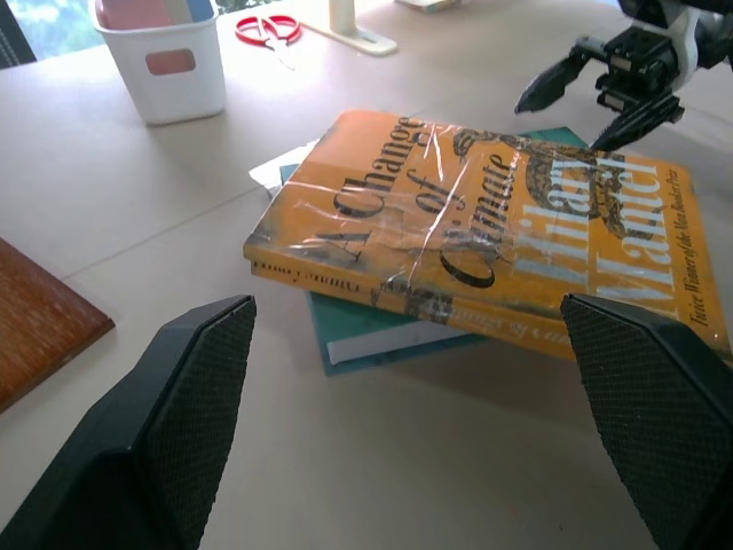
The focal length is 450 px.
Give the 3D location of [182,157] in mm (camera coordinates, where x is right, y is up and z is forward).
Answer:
(-179, 117, 439)

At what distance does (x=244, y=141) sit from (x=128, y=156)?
0.113 m

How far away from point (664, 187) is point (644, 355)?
255 mm

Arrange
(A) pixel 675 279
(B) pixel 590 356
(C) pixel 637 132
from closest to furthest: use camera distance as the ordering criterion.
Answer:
(B) pixel 590 356
(A) pixel 675 279
(C) pixel 637 132

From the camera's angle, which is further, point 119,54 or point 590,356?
point 119,54

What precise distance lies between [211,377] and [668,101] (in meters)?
0.433

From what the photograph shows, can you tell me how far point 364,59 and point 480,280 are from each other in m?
0.465

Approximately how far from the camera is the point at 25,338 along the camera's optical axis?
282mm

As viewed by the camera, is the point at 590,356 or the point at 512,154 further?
the point at 512,154

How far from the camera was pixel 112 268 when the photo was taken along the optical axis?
1.106 feet

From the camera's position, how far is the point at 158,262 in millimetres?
342

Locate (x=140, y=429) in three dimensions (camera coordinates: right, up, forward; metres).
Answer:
(-0.029, -0.020, 0.057)

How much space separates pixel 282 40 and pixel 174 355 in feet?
2.177

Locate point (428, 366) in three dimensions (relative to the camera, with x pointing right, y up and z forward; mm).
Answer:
(38, -54, 276)

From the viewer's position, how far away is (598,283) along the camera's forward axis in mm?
230

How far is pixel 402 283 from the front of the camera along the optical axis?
233 mm

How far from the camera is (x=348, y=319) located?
25.6 centimetres

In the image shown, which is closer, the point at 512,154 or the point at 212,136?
the point at 512,154

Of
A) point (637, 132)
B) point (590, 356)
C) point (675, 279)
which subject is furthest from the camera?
point (637, 132)

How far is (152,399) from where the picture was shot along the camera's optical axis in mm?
61

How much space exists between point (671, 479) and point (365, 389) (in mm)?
207

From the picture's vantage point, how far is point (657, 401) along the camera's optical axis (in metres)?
0.071

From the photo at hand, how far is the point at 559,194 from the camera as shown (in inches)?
10.78
